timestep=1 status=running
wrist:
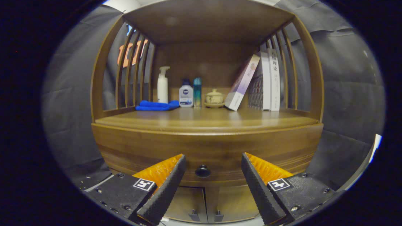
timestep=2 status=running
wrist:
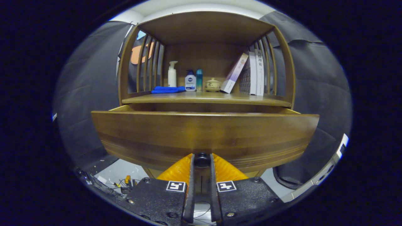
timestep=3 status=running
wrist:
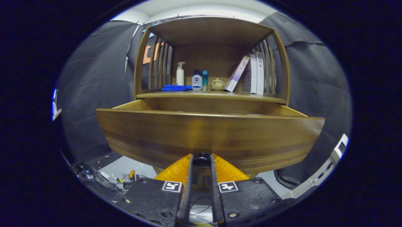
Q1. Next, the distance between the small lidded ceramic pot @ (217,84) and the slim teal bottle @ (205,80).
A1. 3.5 inches.

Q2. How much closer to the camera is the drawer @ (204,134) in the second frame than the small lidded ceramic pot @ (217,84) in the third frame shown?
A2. 15.7 inches.

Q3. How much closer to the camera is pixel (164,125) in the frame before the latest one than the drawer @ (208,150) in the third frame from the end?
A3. 1.2 inches.

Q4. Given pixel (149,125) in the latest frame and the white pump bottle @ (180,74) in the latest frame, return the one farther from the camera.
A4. The white pump bottle @ (180,74) in the latest frame.

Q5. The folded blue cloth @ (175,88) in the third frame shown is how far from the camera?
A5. 19.2 inches.

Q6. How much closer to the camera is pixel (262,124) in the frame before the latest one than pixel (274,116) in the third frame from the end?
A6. 4.8 inches.

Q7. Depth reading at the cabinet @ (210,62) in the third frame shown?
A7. 21.9 inches.

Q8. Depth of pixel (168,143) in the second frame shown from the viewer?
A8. 5.4 inches.

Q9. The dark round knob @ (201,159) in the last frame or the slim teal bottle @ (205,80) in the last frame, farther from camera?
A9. The slim teal bottle.

